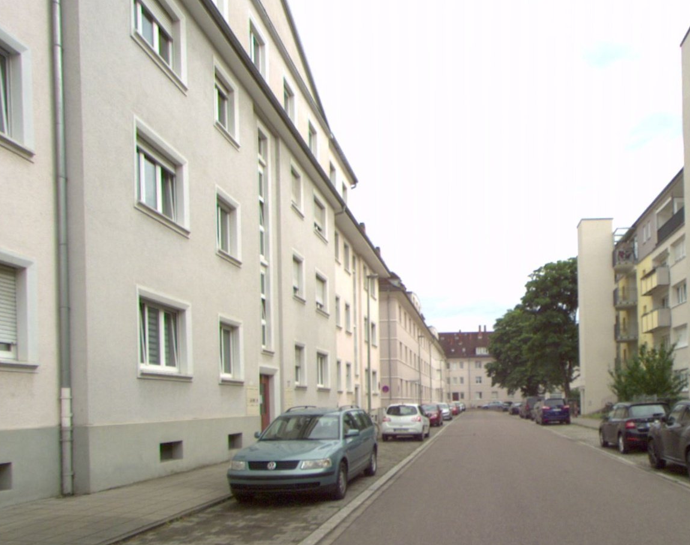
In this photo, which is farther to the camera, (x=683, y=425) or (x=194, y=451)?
(x=194, y=451)

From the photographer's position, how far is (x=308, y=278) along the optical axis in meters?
21.4

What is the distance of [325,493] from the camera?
7.96m

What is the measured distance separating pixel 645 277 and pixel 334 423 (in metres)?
34.0

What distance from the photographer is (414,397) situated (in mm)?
50542

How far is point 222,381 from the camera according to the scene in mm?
14430

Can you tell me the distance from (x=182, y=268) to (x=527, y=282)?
48.1 metres

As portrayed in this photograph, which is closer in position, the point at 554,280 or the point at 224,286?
the point at 224,286

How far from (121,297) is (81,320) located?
1.06 m

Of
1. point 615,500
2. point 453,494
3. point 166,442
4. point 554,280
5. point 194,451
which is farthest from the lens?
point 554,280

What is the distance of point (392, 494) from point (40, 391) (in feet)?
18.3

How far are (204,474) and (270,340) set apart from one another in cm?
593

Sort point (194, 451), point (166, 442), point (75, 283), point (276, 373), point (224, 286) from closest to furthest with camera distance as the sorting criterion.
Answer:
point (75, 283) < point (166, 442) < point (194, 451) < point (224, 286) < point (276, 373)

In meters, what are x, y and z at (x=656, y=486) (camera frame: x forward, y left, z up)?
(8.51, -5.65, -3.76)

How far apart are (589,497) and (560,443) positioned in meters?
11.0

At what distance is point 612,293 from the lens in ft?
137

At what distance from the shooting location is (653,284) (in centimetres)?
3429

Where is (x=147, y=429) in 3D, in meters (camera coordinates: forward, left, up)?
(10.84, 3.53, -2.95)

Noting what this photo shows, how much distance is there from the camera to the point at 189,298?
12.9m

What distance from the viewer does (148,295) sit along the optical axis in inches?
454

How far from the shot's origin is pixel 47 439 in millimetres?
9087

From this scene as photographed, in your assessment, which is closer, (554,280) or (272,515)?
(272,515)

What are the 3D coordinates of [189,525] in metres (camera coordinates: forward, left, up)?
(7.72, 2.14, -3.50)
